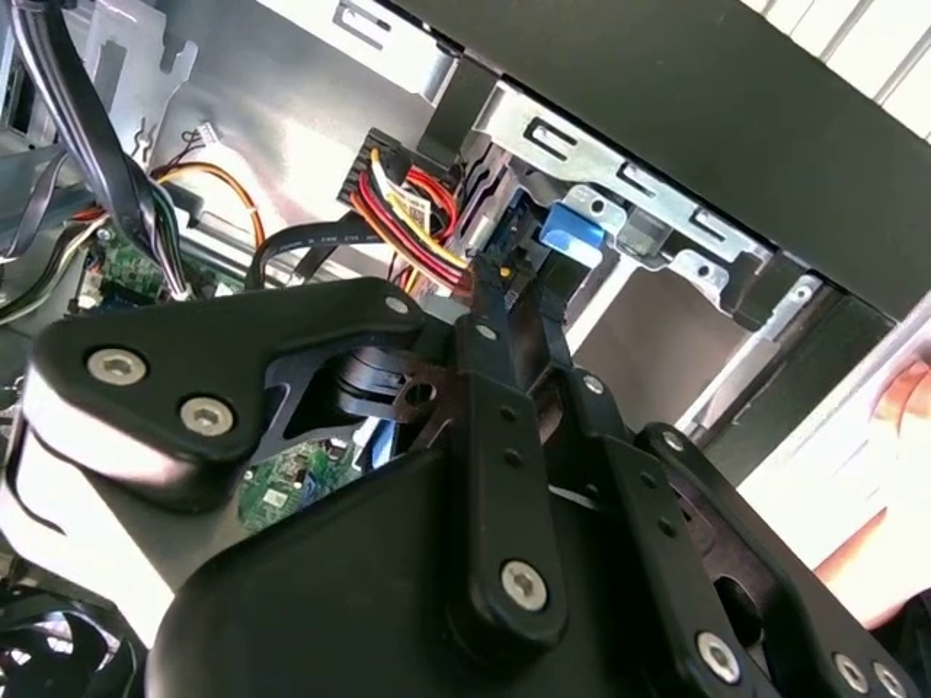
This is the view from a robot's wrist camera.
| the blue carrier seen at (572, 233) span across (centimetres) | 1.1 |
| the blue carrier seen at (572, 233) max extent (centimetres) | 1.6 |
| sensor-to-blue carrier seen at (572, 233) distance (centimetres) | 14.7 |
